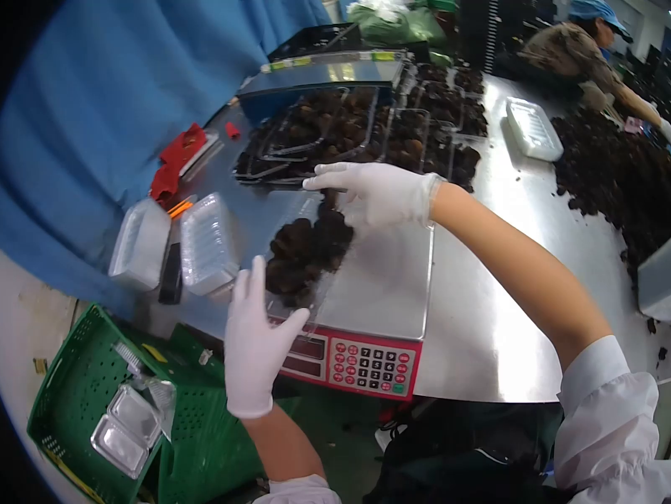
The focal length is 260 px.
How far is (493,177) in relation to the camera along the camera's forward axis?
0.494m

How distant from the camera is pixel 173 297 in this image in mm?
553

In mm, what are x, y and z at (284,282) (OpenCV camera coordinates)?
(-66, 39, 327)

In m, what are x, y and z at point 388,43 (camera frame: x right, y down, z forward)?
(0.378, -1.757, 1.601)

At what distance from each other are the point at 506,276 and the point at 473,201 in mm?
82

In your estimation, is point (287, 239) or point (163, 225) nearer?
point (287, 239)

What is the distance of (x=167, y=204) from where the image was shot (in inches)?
28.61

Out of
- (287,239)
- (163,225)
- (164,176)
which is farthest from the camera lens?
(164,176)

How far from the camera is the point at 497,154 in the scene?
0.525 meters

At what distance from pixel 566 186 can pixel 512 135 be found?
0.693 ft

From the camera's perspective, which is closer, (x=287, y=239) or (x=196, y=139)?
(x=287, y=239)

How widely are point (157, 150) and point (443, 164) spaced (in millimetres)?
928

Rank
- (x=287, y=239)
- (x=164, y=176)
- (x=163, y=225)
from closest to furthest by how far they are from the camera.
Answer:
(x=287, y=239) → (x=163, y=225) → (x=164, y=176)

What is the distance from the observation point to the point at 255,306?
0.891 feet

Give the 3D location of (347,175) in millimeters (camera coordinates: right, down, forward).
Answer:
(12, -83, 273)

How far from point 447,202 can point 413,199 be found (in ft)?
0.108

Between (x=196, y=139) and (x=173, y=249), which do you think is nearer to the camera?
(x=173, y=249)

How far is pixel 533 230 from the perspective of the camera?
41.0 cm

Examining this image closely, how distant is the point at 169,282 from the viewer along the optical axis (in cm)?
59.2

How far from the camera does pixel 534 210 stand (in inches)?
17.09

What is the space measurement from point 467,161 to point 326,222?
35.1 cm

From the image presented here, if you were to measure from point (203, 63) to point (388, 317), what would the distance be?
116.9cm

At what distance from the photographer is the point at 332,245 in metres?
0.379
